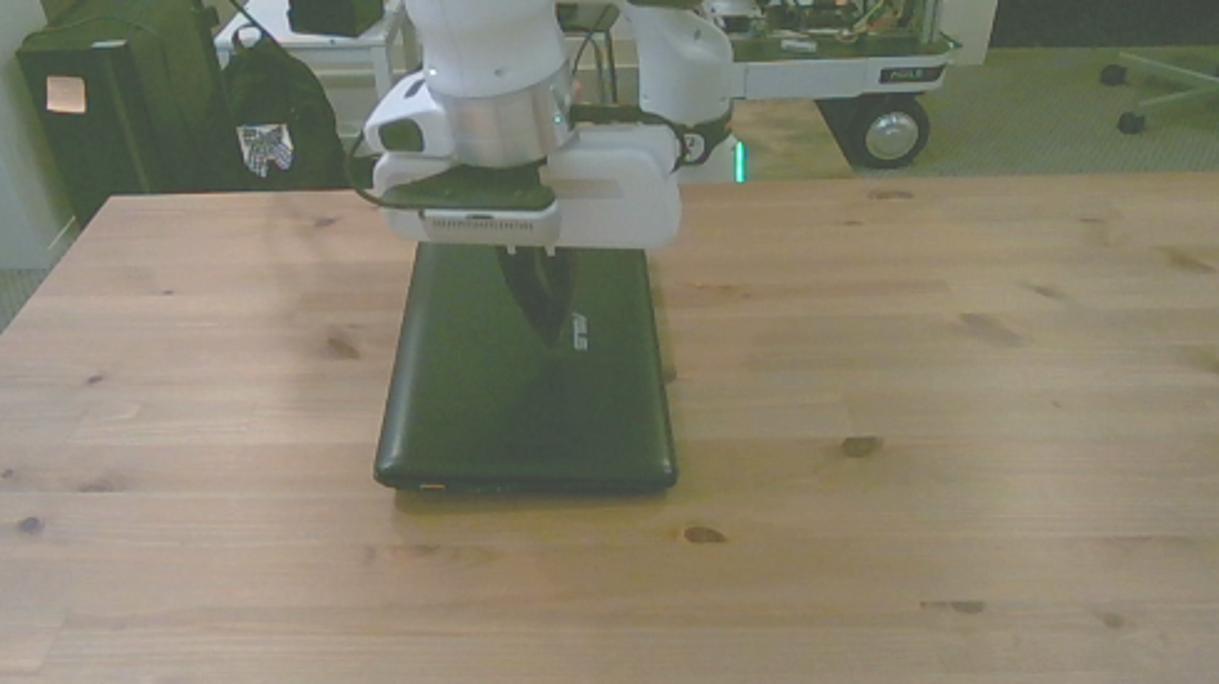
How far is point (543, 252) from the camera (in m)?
0.644
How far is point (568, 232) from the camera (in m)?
0.618
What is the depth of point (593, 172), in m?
0.584
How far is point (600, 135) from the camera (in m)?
0.582
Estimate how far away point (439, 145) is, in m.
0.577
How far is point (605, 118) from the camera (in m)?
0.573
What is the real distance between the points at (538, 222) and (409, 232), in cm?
9.6
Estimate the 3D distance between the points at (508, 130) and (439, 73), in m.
0.051
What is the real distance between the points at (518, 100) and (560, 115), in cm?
3.4
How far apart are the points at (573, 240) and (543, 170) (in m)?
0.054
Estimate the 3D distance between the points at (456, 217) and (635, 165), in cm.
13.2
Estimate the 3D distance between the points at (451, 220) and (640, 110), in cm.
15.1
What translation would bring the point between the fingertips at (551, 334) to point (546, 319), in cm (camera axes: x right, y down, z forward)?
-0.4, -1.2, -2.4
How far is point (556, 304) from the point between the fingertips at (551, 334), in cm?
4.3
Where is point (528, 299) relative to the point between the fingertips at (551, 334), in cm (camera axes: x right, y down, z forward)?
-1.6, -2.7, -3.2
